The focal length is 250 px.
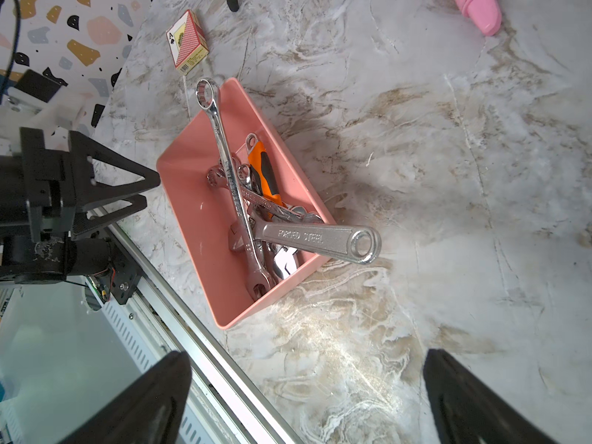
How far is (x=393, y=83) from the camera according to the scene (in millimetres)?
298

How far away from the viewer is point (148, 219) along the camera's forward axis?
47.3cm

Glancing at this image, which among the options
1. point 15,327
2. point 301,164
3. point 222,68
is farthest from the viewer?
point 15,327

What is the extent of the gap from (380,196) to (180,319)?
352mm

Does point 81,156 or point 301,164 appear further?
point 301,164

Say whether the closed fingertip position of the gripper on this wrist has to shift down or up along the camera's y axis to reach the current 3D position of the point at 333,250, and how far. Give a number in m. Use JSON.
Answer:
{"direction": "up", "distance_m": 0.029}

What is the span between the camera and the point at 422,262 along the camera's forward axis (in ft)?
0.850

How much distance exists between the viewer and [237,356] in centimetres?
34.6

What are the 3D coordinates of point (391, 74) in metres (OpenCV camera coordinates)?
(0.119, -0.170, 0.300)

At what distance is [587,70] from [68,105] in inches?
19.73

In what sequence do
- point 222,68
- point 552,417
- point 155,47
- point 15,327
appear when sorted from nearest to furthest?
point 552,417
point 222,68
point 155,47
point 15,327

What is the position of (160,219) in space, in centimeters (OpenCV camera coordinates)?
(-23.9, -0.4, 45.7)

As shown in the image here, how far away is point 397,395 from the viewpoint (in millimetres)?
253

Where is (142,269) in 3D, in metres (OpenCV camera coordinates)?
(-0.275, 0.080, 0.464)

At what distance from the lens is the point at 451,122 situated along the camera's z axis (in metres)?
0.263

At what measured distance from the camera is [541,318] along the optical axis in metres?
0.210

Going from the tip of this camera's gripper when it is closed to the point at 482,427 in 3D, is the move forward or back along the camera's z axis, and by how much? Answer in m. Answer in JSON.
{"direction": "back", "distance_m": 0.029}

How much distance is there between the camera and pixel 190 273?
1.330 feet

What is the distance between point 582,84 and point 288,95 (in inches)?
12.58

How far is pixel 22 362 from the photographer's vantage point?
59.6 centimetres

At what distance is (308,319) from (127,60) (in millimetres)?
661

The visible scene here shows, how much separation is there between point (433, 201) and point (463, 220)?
0.034 metres

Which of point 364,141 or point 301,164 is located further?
point 301,164

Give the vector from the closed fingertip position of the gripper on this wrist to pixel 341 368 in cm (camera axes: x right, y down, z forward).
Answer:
(4.7, 10.6, 18.8)

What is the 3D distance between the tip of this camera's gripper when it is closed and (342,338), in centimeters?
21.2

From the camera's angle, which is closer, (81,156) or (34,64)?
(81,156)

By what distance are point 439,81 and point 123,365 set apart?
2.026ft
